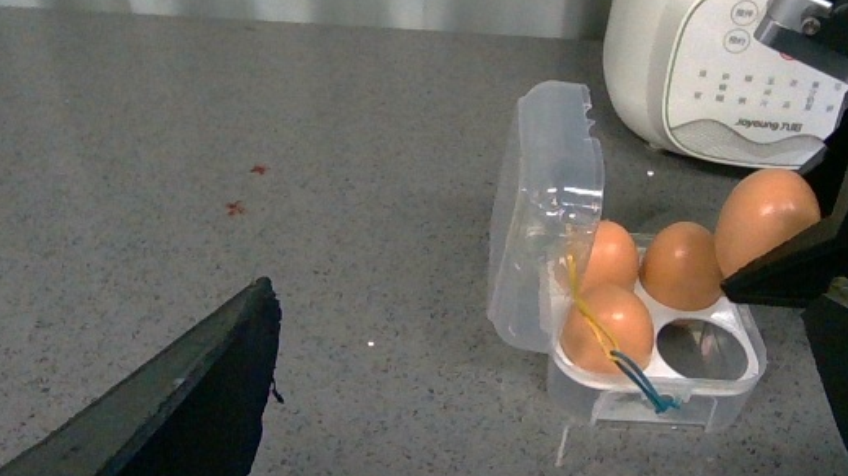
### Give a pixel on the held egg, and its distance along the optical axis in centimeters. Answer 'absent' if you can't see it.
(768, 222), 26.3 centimeters

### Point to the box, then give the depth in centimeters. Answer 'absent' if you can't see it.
(617, 393), 28.7 centimeters

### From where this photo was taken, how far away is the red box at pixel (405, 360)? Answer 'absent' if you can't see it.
absent

